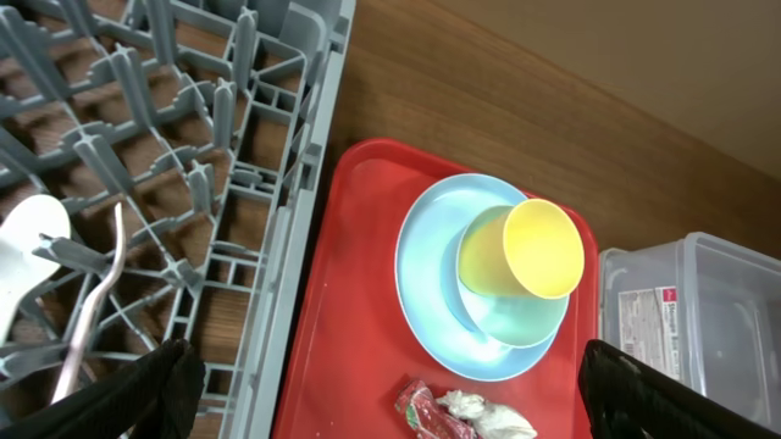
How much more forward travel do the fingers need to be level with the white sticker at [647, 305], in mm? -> 230 millimetres.
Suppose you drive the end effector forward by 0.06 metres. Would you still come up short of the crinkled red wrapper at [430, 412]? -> Yes.
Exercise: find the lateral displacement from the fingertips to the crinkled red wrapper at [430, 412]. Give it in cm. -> That's 3.1 centimetres right.
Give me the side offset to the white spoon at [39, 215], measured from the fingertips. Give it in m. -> Something like 0.198 metres left.
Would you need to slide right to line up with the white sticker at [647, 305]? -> Yes.
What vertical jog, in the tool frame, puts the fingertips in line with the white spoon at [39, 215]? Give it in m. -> The up/down move of the end effector in its own frame that lines it up with the white spoon at [39, 215] is 0.023 metres down.
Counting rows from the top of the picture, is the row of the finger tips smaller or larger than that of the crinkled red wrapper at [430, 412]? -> The row number is smaller for the finger tips.
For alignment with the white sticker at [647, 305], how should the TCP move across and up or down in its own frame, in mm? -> It's 243 millimetres right and 165 millimetres down in the gripper's frame.
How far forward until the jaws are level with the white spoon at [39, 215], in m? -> Approximately 0.129 metres.
